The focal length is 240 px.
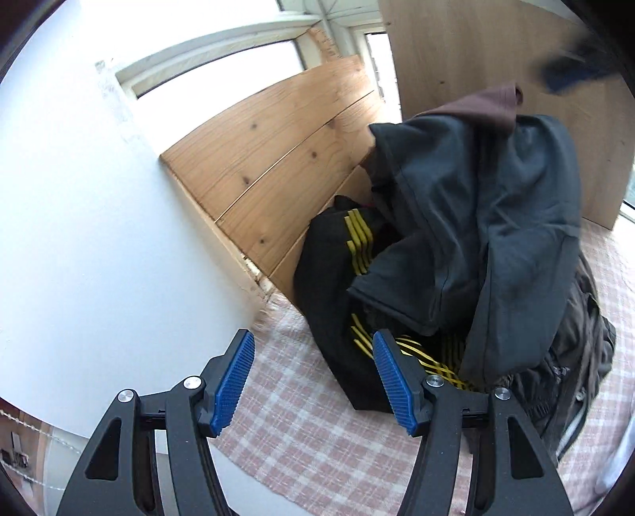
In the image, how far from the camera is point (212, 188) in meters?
0.242

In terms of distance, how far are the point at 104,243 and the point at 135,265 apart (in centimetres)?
4.5

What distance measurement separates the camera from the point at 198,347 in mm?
308

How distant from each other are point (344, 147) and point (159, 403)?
422mm

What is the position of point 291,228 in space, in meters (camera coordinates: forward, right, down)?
(0.326, -0.031, -0.054)

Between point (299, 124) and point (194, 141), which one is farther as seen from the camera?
point (299, 124)

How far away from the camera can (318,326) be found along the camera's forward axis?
255 mm

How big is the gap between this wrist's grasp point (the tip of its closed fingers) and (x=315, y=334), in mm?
137

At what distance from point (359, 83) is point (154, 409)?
1.857 feet

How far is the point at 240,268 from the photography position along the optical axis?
0.347 meters

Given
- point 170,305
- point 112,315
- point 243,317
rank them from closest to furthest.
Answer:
1. point 112,315
2. point 170,305
3. point 243,317

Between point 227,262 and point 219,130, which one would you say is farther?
point 227,262

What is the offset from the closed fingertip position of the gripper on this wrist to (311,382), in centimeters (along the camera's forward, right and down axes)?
(15.5, -0.3, 10.9)

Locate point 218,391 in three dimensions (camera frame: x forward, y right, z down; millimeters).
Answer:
(73, -33, 43)

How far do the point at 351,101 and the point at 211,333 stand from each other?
47.0cm

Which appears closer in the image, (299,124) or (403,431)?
(403,431)

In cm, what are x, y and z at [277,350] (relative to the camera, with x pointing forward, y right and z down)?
(32.7, -5.2, 11.5)

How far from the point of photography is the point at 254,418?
0.889ft

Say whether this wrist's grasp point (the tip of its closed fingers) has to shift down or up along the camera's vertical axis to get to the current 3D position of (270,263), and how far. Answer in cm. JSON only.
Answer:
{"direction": "up", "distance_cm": 4.1}

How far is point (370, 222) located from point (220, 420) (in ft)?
0.808

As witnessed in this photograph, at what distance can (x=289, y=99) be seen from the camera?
0.957 feet

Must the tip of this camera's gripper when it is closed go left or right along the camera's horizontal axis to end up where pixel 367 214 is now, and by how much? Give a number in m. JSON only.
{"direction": "right", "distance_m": 0.061}

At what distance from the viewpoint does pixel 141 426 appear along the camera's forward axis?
55 millimetres

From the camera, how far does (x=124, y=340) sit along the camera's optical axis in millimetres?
209

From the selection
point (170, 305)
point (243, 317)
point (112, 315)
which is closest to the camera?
point (112, 315)

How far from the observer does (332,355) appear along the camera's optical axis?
24.6 cm

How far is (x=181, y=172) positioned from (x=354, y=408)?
0.325m
